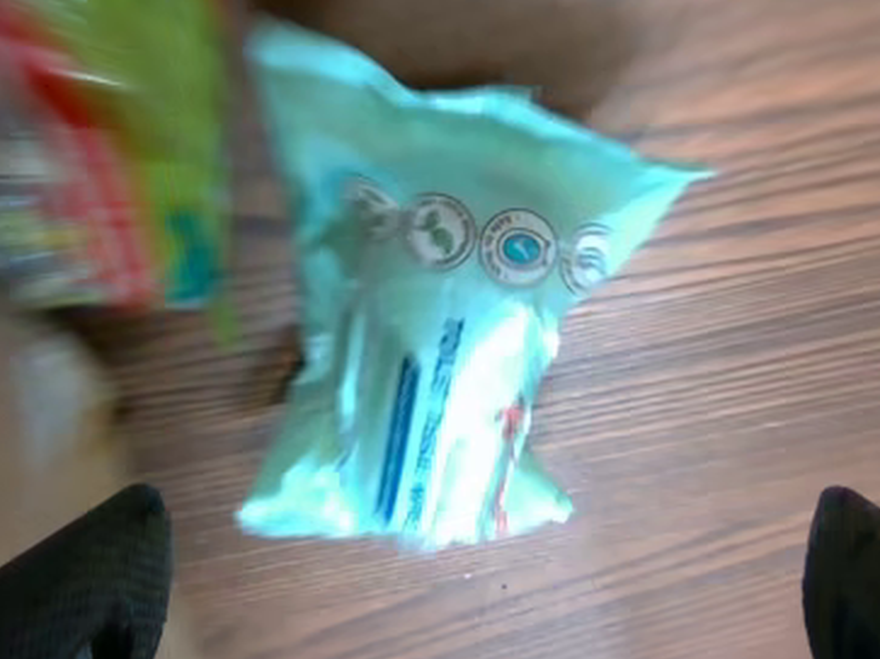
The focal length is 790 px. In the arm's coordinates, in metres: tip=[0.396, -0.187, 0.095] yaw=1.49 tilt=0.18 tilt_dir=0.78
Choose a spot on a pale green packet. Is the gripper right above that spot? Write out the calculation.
Pale green packet: pixel (471, 209)
Where the gripper would land: (432, 269)
Gap right in the picture: about 0.008 m
Gap up in the picture: about 0.009 m
Picture right, in the arm's axes = (cos(yaw), sin(yaw)) = (cos(1.49), sin(1.49)) = (0.081, 0.997)
Picture up, in the arm's axes = (-sin(yaw), cos(yaw)) = (-0.997, 0.081)
Move = gap right * picture right + gap up * picture up = 0.008 * (0.081, 0.997) + 0.009 * (-0.997, 0.081) = (-0.008, 0.009) m
Goal = tip + move = (0.396, -0.187) + (-0.008, 0.009) = (0.388, -0.178) m
Distance to move = sqrt((-0.008)^2 + 0.009^2) = 0.012 m
Lined up (within 0.02 m)? 0.012 < 0.02, so yes
